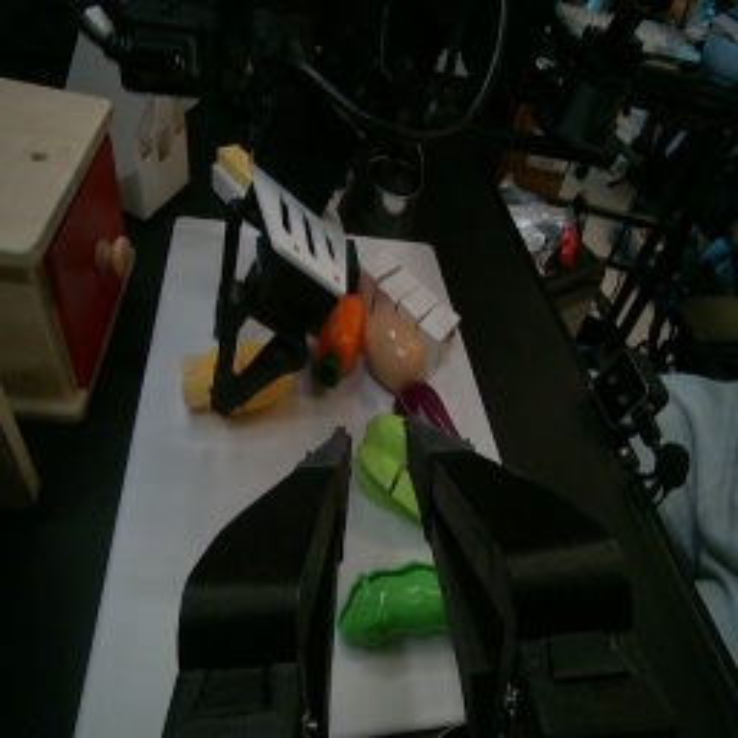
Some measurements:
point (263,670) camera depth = 2.7 inches
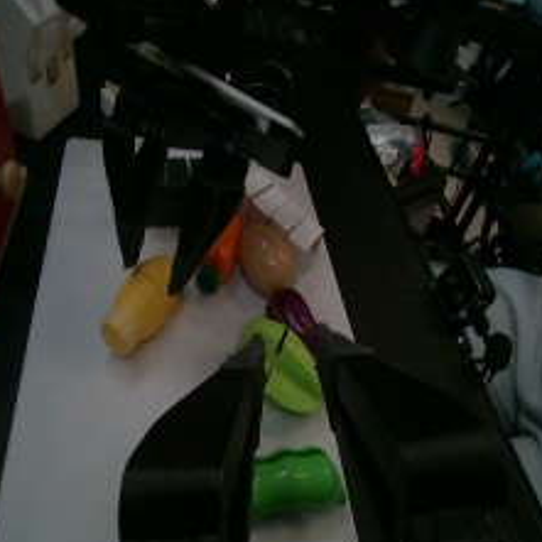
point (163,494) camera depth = 2.7 inches
